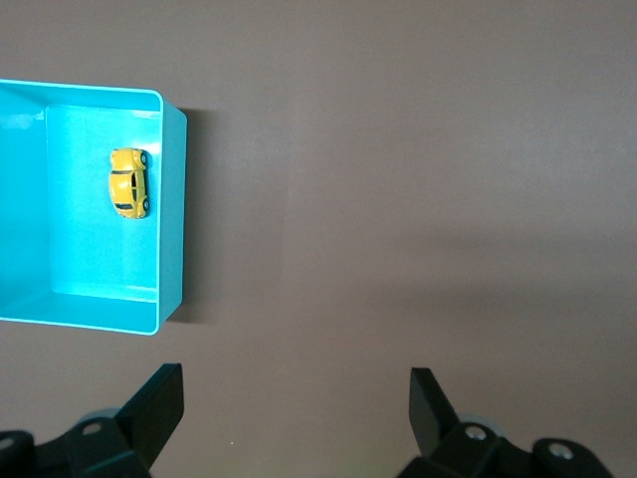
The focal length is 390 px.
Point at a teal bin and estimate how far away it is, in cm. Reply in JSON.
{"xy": [83, 266], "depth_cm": 62.2}
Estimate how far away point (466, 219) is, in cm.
57.4
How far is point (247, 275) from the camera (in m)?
0.607
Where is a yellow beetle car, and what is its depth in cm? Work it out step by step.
Location: (126, 179)
Endpoints: (127, 147), (130, 217)
Apparent span = √((130 − 127)² + (217 − 147)²) = 70 px
True span ≈ 10.2 cm
Distance = focal length × true span ÷ apparent span = 390 × 10.2 ÷ 70 = 56.8 cm
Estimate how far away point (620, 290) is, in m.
0.577
